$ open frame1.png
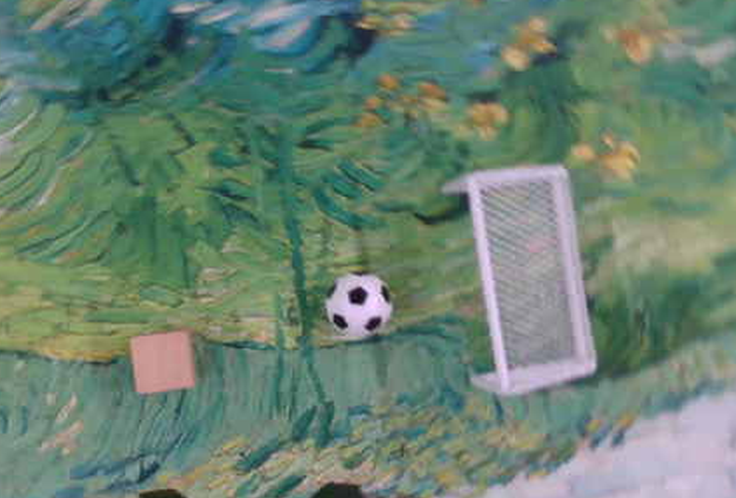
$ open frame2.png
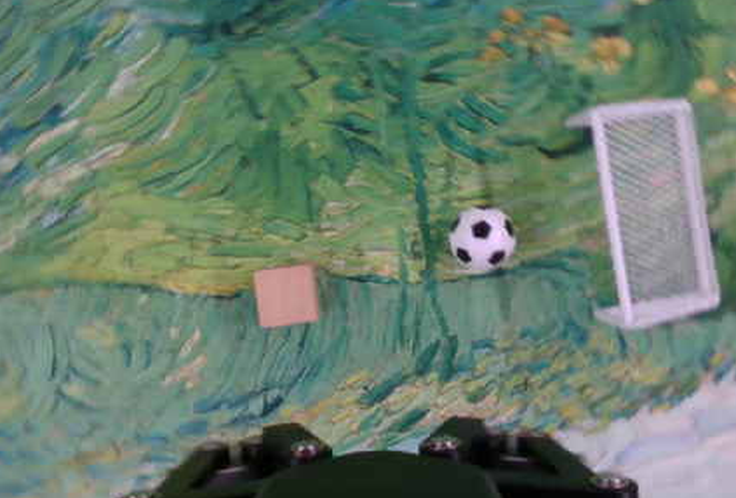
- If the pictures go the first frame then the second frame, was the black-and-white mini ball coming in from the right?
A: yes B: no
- B: no
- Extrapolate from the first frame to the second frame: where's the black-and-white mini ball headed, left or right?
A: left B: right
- B: right
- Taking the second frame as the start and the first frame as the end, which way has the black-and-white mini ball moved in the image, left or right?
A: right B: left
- B: left
